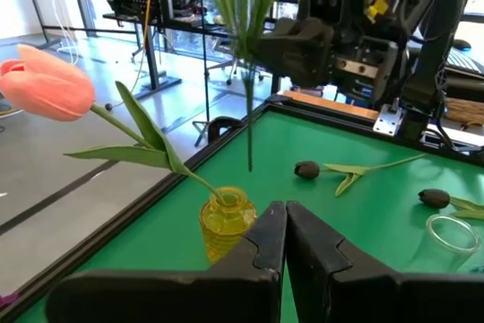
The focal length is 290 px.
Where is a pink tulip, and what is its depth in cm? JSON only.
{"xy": [45, 85], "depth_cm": 15.3}
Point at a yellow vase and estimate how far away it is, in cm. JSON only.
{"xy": [226, 220], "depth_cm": 35.7}
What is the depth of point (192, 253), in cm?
40.1
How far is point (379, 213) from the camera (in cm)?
48.9
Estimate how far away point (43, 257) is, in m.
1.336
